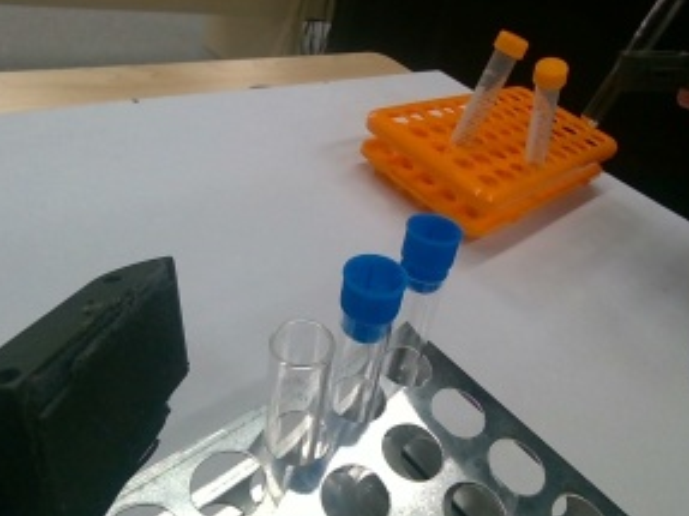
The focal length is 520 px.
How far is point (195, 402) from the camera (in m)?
0.227
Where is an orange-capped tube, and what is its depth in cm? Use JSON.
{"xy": [510, 44], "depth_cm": 34.7}
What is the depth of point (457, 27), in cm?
131.6
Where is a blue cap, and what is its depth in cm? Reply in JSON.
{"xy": [370, 272], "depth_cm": 13.2}
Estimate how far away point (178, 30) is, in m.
2.031
